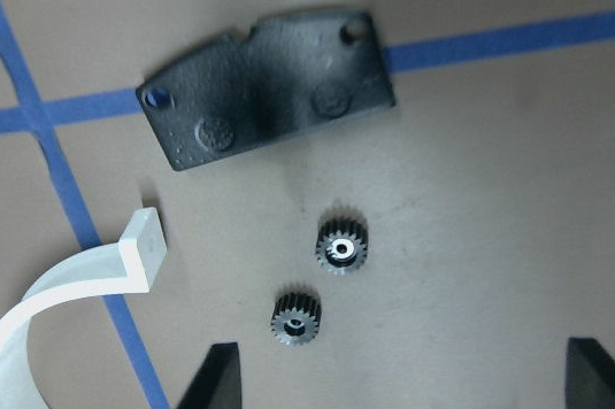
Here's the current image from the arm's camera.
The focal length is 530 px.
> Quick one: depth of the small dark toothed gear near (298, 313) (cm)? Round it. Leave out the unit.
23
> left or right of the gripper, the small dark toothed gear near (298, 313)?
left
